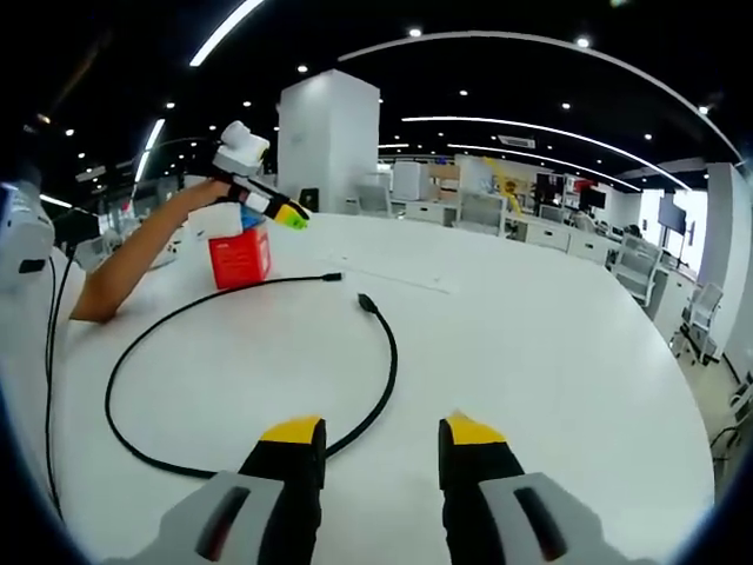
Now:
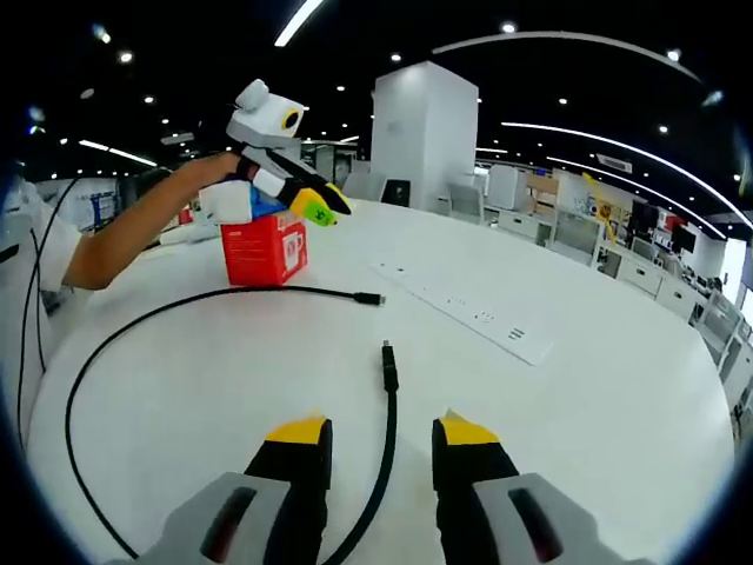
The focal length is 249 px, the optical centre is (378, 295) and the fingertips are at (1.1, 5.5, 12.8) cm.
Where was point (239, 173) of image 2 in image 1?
[230, 197]
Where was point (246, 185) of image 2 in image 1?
[237, 205]
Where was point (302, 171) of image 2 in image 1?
[272, 191]
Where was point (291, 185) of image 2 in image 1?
[273, 203]
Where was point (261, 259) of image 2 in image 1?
[246, 263]
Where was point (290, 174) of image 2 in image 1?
[270, 195]
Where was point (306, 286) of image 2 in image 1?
[282, 278]
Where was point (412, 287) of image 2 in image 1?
[359, 268]
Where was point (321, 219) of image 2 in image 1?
[297, 225]
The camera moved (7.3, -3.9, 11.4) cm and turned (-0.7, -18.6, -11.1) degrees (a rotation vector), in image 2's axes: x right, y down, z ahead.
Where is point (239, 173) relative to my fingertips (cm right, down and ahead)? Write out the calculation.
In image 1: (230, 197)
Lens distortion: large, but it has little effect on this depth
Without the rotation = (230, 197) rotated by (0.7, 18.6, 11.1) degrees = (342, 188)
Shift in x = 342 - 239 = 103 px
Pixels from centre = 342 - 378 = -36 px
Depth = (focal length * move right - pixels from centre * move ahead) / shift = (249 * 7.3 - (-36) * 11.4) / 103 = (1817.7 - (-410.4)) / 103 = 2228.1 / 103 = 21.6 cm
Right of the camera ~ -15.1 cm
Down from the camera ~ -13.3 cm
Offset = (right, down, depth) - fingertips = (-15.1, -13.3, 21.6) - (1.1, 5.5, 12.8) = (-16.2, -18.8, 8.8) cm
Between the fingers? no
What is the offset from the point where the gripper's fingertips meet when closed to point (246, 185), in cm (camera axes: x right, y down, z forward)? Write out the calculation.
In image 1: (237, 205)
Lens distortion: large, but it has little effect on this depth
Without the rotation = (237, 205) rotated by (0.7, 18.6, 11.1) degrees = (347, 196)
Shift in x = 347 - 246 = 101 px
Pixels from centre = 347 - 378 = -31 px
Depth = (focal length * move right - pixels from centre * move ahead) / shift = (249 * 7.3 - (-31) * 11.4) / 101 = (1817.7 - (-353.4)) / 101 = 2171.1 / 101 = 21.5 cm
Right of the camera ~ -13.8 cm
Down from the camera ~ -11.5 cm
Offset = (right, down, depth) - fingertips = (-13.8, -11.5, 21.5) - (1.1, 5.5, 12.8) = (-14.9, -17.0, 8.7) cm
Between the fingers? no
